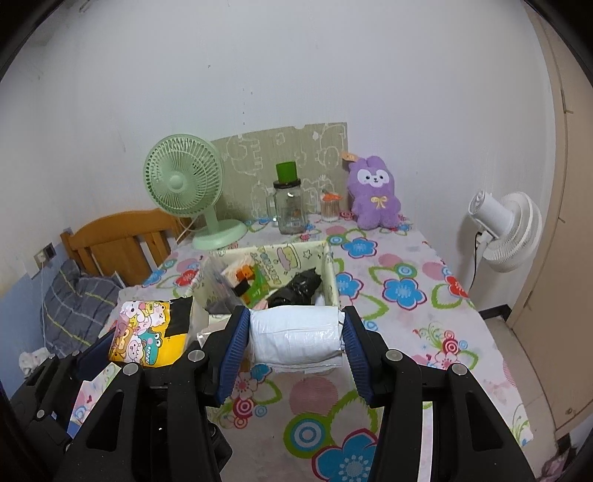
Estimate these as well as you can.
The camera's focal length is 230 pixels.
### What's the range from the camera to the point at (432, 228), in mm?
719 mm, roughly.

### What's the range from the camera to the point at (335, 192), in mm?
686 mm, roughly.

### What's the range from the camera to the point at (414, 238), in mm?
508 mm, roughly.

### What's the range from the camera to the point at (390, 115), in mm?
545 mm, roughly.

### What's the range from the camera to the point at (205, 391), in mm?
61 mm, roughly.

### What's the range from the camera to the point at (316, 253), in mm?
354 mm, roughly.

